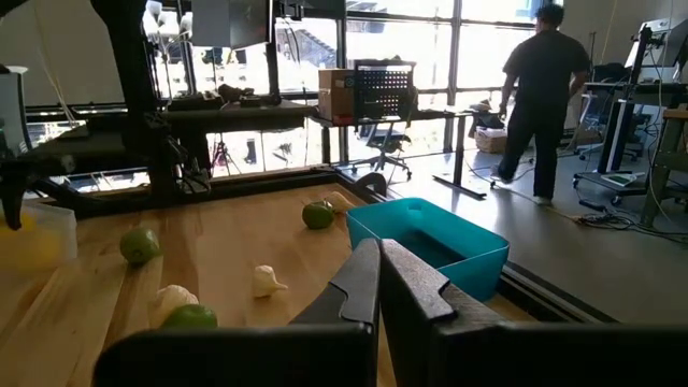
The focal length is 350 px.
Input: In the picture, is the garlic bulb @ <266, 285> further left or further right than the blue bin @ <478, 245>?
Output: left
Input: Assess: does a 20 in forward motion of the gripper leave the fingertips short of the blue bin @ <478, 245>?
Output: no
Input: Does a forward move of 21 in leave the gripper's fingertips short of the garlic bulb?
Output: no
